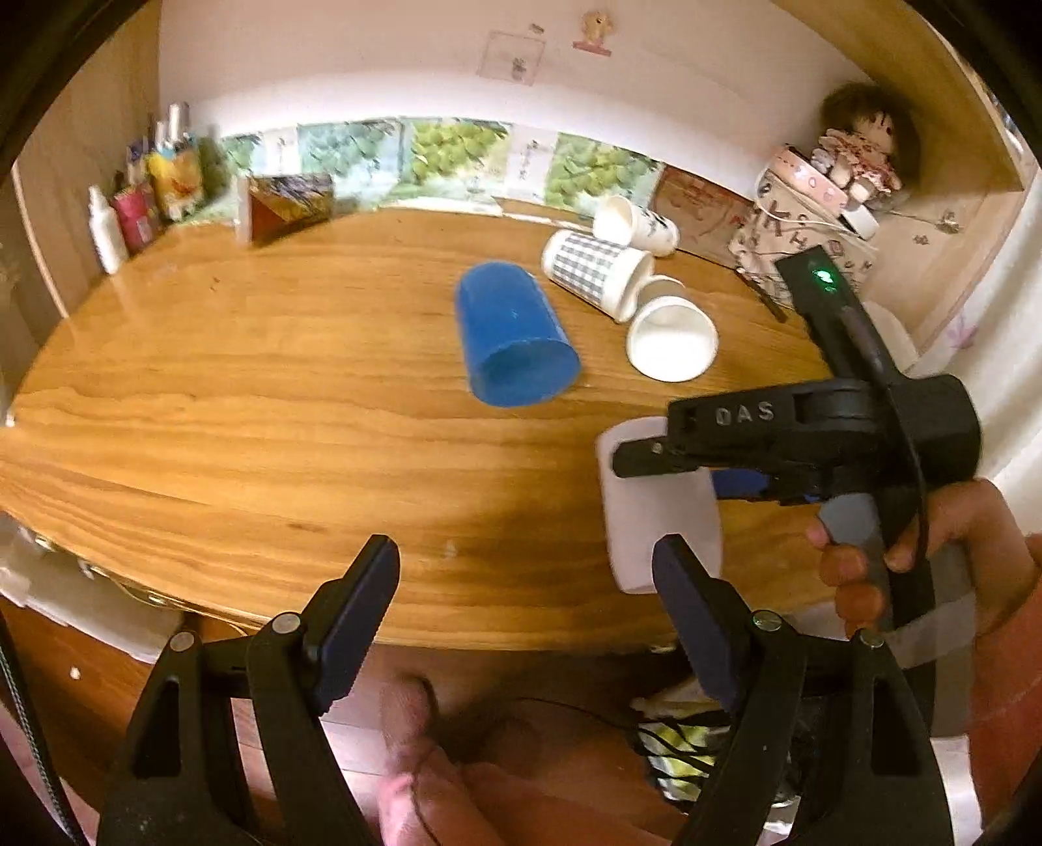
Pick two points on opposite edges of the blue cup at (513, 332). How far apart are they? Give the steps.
Physical size ≈ 6.2 cm
Edge pixels: (462, 343), (559, 323)
Apparent size = √((559 - 462)² + (343 - 323)²) = 99 px
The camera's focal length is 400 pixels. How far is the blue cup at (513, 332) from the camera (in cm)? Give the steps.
Depth = focal length · physical size / apparent size = 400 · 6.2 / 99 = 25.1 cm
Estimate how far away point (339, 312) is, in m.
0.295
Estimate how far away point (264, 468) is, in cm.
20.8
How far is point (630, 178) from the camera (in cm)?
46.9
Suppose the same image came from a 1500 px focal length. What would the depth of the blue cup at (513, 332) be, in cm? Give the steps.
Depth = focal length · physical size / apparent size = 1500 · 6.2 / 99 = 93.9 cm
